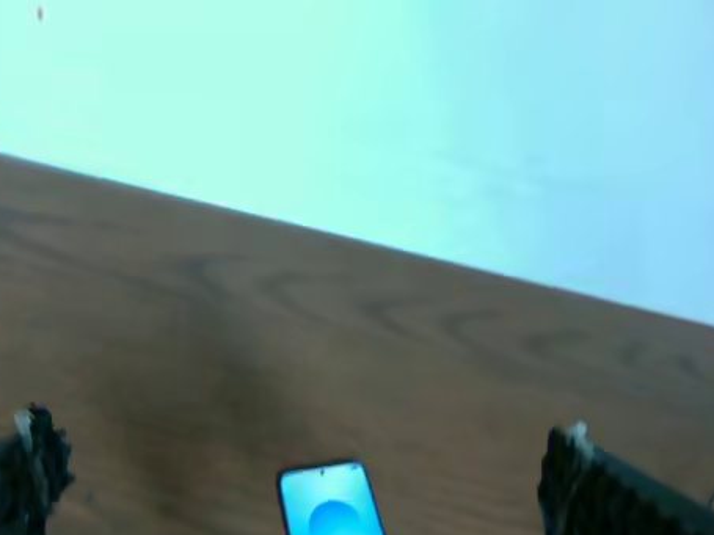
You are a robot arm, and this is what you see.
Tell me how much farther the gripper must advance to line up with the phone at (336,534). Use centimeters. Around 18.9 centimeters
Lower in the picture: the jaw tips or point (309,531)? Point (309,531)
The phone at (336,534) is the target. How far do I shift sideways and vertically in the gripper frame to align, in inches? 0.9 inches right and 10.4 inches down
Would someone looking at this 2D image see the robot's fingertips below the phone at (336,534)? No
